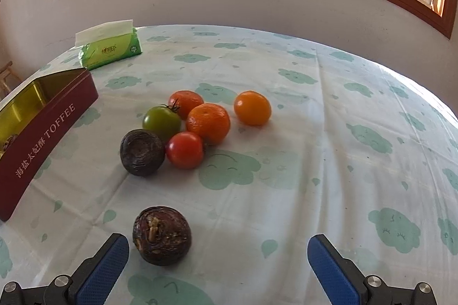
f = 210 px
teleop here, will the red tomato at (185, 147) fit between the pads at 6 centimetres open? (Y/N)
Y.
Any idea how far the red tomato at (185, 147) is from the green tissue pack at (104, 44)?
Between the red tomato at (185, 147) and the green tissue pack at (104, 44), the distance is 36.0 centimetres.
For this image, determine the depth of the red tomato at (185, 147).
The red tomato at (185, 147) appears at a camera distance of 16.9 centimetres.
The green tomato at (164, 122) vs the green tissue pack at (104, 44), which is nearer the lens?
Comparing the green tomato at (164, 122) and the green tissue pack at (104, 44), the smaller distance from the camera belongs to the green tomato.
